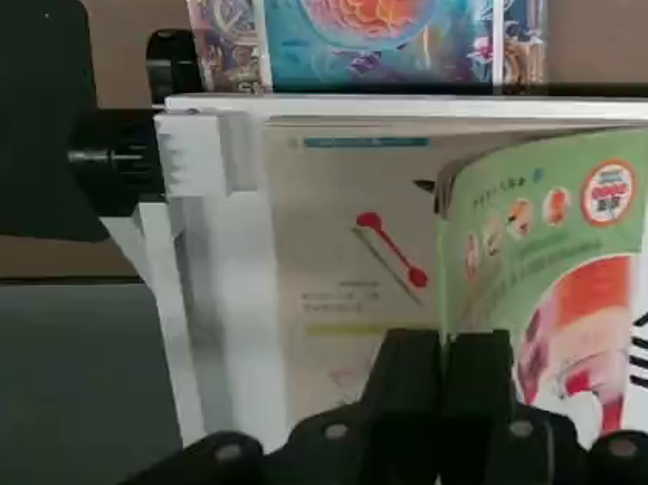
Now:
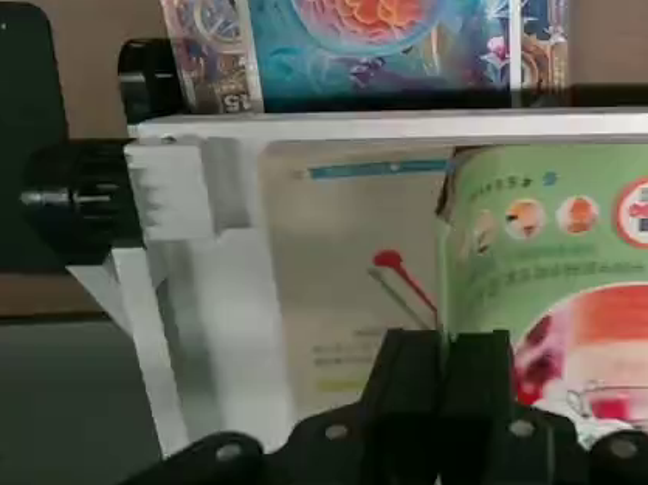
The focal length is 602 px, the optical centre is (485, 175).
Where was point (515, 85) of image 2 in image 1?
[497, 81]
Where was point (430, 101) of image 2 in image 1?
[420, 93]
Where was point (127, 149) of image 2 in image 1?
[156, 117]
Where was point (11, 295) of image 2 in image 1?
[39, 257]
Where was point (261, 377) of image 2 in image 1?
[261, 322]
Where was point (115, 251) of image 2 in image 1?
[141, 205]
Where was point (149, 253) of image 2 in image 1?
[170, 208]
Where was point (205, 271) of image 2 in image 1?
[217, 226]
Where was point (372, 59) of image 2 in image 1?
[370, 53]
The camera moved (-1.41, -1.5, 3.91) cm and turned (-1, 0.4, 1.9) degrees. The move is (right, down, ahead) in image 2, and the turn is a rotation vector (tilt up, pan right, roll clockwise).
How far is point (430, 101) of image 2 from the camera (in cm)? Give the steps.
Match in image 1: (420, 93)
Lens distortion: small
Corrected for the turn = (420, 93) rotated by (1, -0.4, -1.9) degrees = (413, 84)
Disparity in x = 413 − 430 = -17 px
Pixels from centre = 413 − 485 = -72 px
Depth = (focal length × move right − pixels from centre × move ahead) / disparity = (602 × (-1.41) − (-72) × 3.91) / (-17) = (-848.82 − (-281.52)) / (-17) = -567.3 / (-17) = 33.4 cm
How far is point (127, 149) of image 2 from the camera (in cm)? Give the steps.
Match in image 1: (156, 117)
Lens distortion: small
Corrected for the turn = (156, 117) rotated by (1, -0.4, -1.9) degrees = (148, 117)
Disparity in y = 117 − 149 = -32 px
Pixels from centre = 117 − 175 = -58 px
Depth = (focal length × move down − pixels from centre × move ahead) / disparity = (602 × (-1.5) − (-58) × 3.91) / (-32) = (-903 − (-226.78)) / (-32) = -676.22 / (-32) = 21.1 cm
